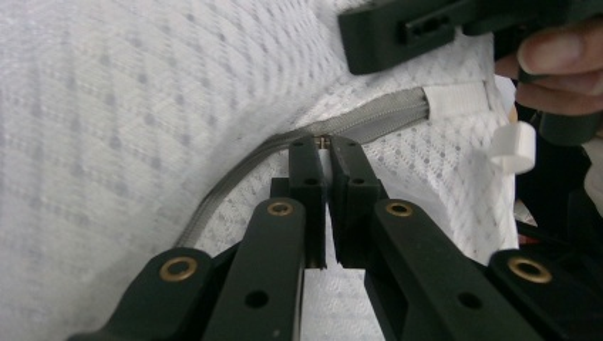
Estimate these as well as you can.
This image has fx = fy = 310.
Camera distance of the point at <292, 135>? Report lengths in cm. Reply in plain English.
11.8 cm.

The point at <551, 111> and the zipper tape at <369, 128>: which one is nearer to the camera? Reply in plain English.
The zipper tape at <369, 128>, by the look of it.

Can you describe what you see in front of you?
My black gripper jaws are reaching toward a grey zipper on a piece of white mesh fabric. At the upper right, a person's fingers hold another black device, with a small white plastic piece below it.

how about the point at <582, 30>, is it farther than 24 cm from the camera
nope

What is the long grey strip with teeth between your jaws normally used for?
It is a zipper, used to open and close an item made of fabric.

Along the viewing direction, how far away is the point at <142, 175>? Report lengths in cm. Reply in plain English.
Maybe 9.4 cm.

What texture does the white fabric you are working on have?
A mesh pattern of small holes

